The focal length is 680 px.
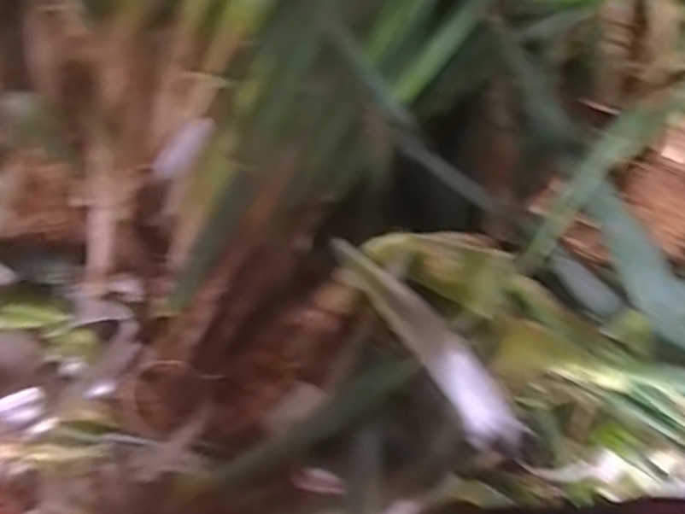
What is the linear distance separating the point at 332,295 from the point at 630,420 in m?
0.330

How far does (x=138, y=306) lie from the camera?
736mm

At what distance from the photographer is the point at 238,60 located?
30.17 inches

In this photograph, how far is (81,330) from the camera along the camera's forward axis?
726 millimetres

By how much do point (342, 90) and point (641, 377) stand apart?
0.439 meters

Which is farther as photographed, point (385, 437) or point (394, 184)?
point (394, 184)

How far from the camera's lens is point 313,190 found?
2.486 ft

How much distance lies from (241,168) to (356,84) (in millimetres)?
163

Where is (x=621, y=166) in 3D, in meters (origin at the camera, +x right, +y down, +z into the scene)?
(0.293, -0.096, 0.715)

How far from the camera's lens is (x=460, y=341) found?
2.225ft

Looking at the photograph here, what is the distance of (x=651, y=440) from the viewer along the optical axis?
0.691 metres

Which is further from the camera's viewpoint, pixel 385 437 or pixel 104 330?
pixel 104 330

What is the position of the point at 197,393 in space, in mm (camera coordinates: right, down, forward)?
(-146, 137, 687)

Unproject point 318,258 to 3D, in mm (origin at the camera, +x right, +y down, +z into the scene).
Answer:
(-27, 1, 753)

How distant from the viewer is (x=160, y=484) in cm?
63.2

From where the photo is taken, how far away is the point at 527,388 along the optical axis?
0.684 meters

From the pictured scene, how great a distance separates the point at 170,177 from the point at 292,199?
0.441ft

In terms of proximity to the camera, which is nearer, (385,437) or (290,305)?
(385,437)

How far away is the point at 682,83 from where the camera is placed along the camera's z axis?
728 millimetres

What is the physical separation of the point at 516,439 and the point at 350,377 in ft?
0.577

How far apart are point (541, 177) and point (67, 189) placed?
0.511m
